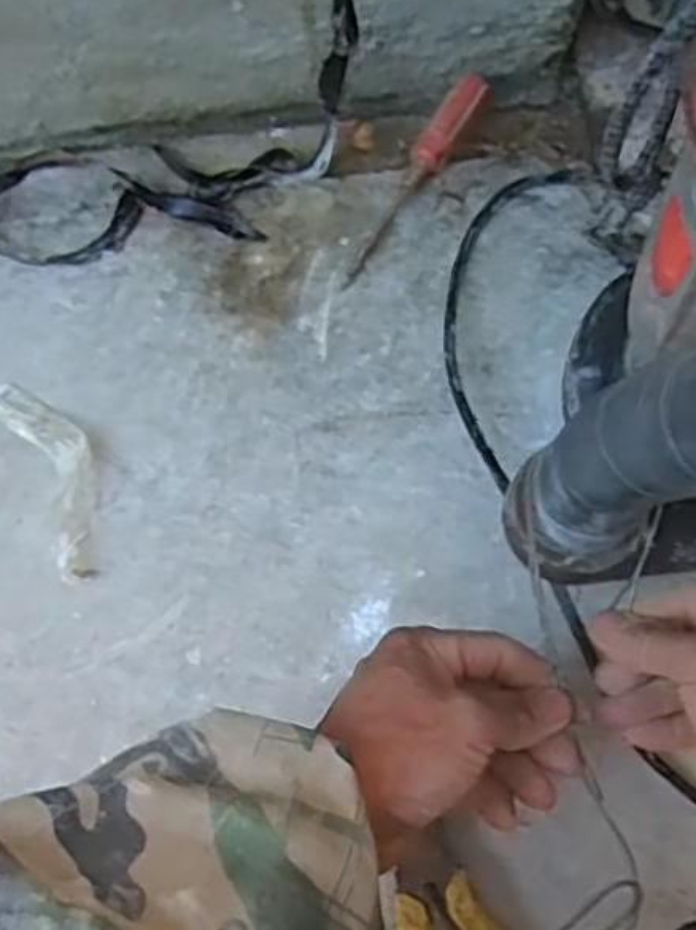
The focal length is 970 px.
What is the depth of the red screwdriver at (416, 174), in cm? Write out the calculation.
Edge pixels: (481, 76), (341, 287)
True size parallel to the image plane ≈ 15.2 cm
Size in the image = √((481 - 341)² + (287 - 76)²) = 253 px
Depth = focal length × true size / size in the image = 970 × 15.2 / 253 = 58.3 cm
